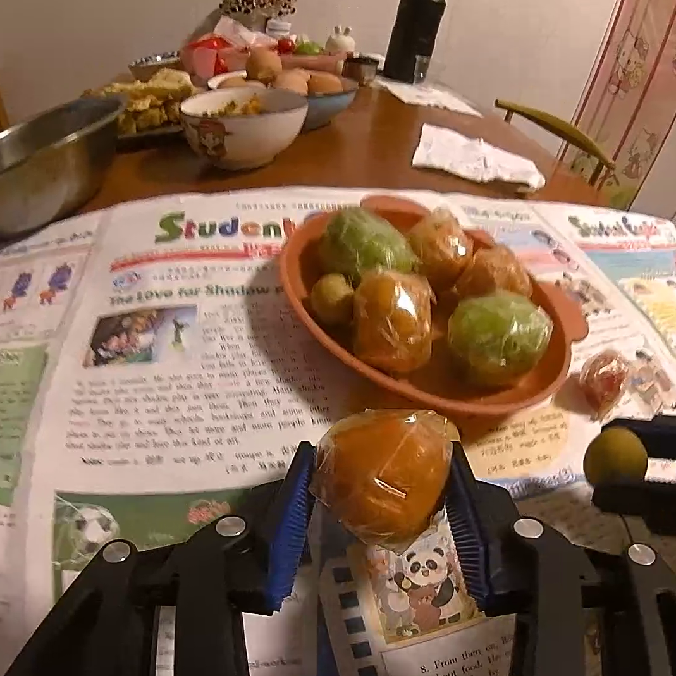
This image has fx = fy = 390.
Q1. Planning a pinch grasp on the plastic-wrapped orange at (384,471): how wide is it, in centimetres? No need to be exact.
A1. about 4 centimeters

Q2. For this image, determine the depth of the white bowl at (242,128). [centimetres] No need to be exact.
A2. about 25 centimeters

Q3. Determine whether the black flask at (414,27) or the newspaper at (188,400) is closer to the camera.
A3. the newspaper

Q4. Next, the distance between the plastic-wrapped orange at (384,471) and the black flask at (414,27). [centimetres] No need to be exact.
A4. about 90 centimeters

